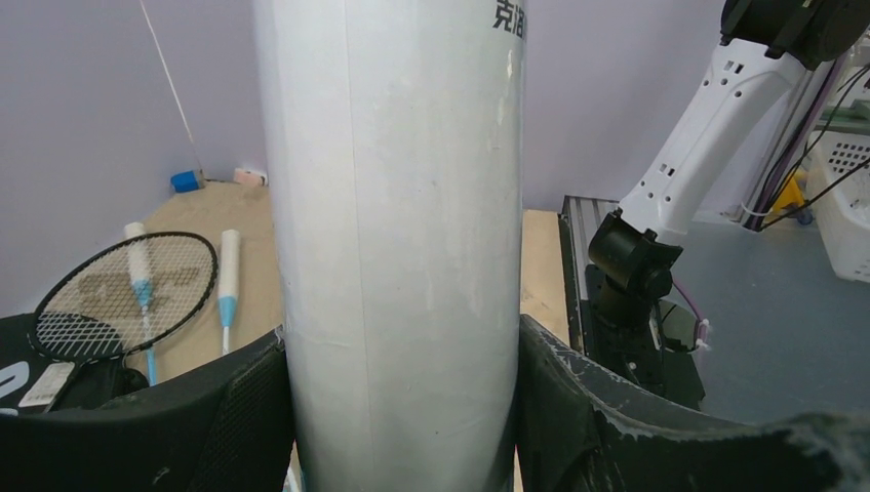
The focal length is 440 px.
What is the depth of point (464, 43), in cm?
8.1
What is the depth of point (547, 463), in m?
0.102
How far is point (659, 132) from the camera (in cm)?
69.8
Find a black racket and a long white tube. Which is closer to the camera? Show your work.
Black racket: pixel (125, 299), depth: about 55.8 cm
Long white tube: pixel (391, 76), depth: about 7.8 cm
Depths: 7.8 < 55.8
Closer to the camera: long white tube
